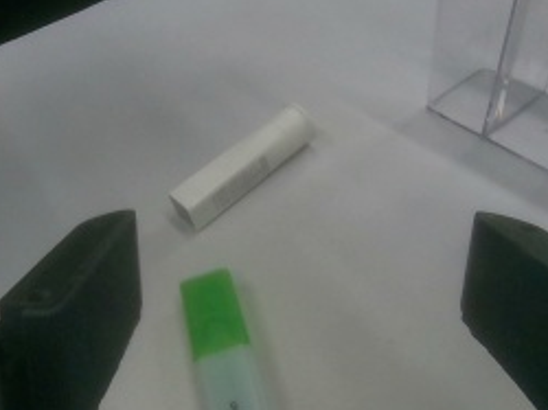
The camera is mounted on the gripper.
object width the green cap seen at (x=218, y=332): 2 cm.
camera-to-green cap seen at (x=218, y=332) distance: 20 cm.
